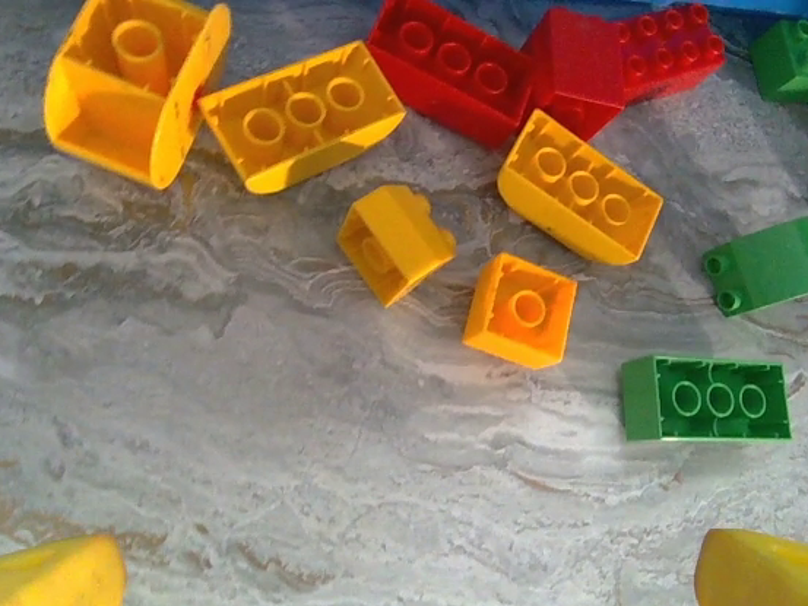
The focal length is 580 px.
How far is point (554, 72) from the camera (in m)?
0.21
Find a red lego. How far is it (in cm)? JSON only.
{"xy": [452, 72], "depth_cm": 21.3}
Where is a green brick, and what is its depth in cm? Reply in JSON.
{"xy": [675, 397], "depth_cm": 22.4}
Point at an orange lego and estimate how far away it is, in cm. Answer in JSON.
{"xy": [523, 303], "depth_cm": 20.7}
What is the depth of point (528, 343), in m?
0.20
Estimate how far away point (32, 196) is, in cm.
18.5
